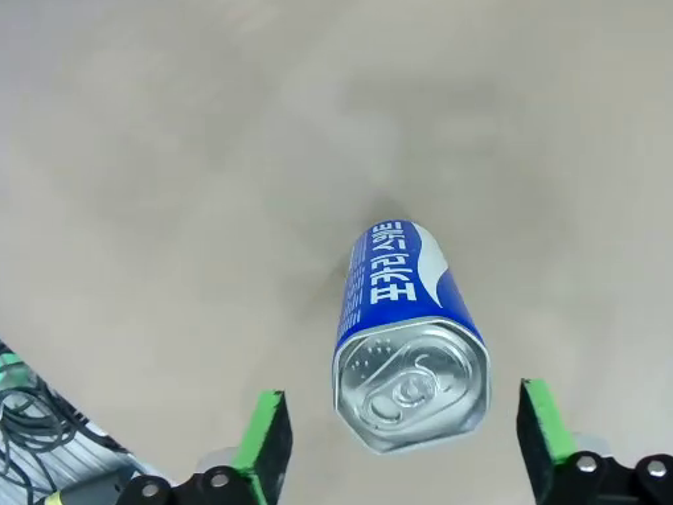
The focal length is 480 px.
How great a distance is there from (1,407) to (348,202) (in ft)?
1.504

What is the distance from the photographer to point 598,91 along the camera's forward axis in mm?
230

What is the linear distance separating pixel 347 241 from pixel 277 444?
0.162m

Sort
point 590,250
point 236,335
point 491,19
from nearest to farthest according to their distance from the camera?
point 491,19, point 590,250, point 236,335

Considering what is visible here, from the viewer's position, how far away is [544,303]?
0.267 meters

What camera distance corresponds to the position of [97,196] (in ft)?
0.893

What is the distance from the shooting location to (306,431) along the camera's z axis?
0.307 m

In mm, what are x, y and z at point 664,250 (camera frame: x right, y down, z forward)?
(206, -1, 250)

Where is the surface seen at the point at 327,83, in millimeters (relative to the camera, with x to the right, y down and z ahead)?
(-6, -90, 243)

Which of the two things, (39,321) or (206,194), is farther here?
(39,321)

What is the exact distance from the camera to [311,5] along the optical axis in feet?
0.761

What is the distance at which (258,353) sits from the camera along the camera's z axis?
0.292 metres

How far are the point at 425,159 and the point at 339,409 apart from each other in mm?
153

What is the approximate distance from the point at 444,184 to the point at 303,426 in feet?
0.597

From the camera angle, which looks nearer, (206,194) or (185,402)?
(206,194)

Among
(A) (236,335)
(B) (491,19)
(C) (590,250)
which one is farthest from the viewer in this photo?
(A) (236,335)

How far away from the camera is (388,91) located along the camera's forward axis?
0.242 metres

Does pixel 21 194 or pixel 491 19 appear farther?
pixel 21 194

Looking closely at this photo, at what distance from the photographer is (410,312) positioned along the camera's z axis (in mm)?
144

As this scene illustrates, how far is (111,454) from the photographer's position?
0.477 m

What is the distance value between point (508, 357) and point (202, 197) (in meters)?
0.208

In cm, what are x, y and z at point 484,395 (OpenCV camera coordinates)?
(4.6, 4.6, 14.1)

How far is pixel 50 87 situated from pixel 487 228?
0.929ft
